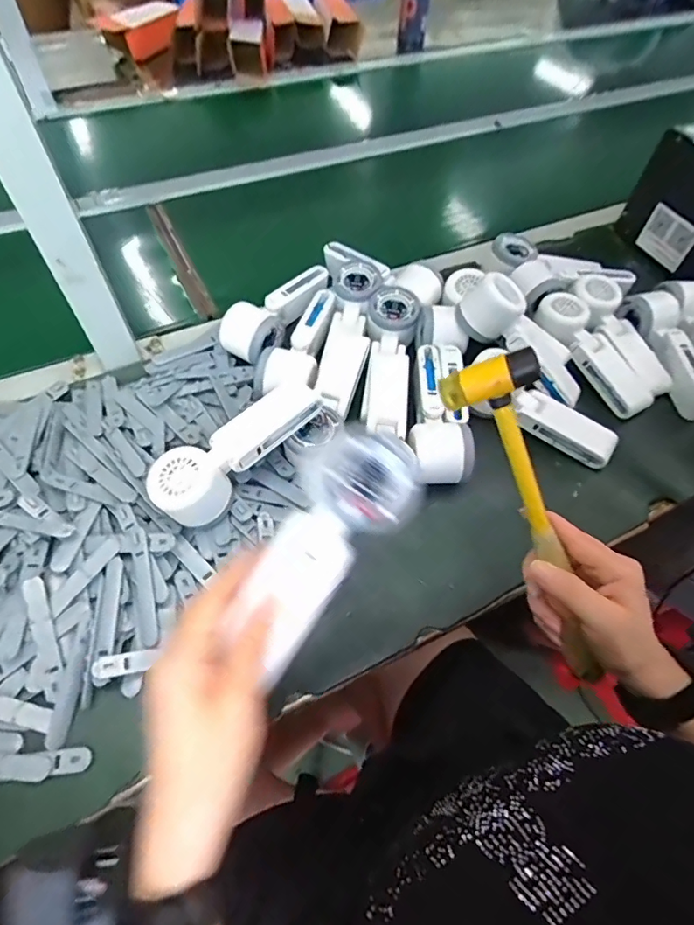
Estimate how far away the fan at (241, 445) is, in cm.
44.7
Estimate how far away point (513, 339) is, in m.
0.511
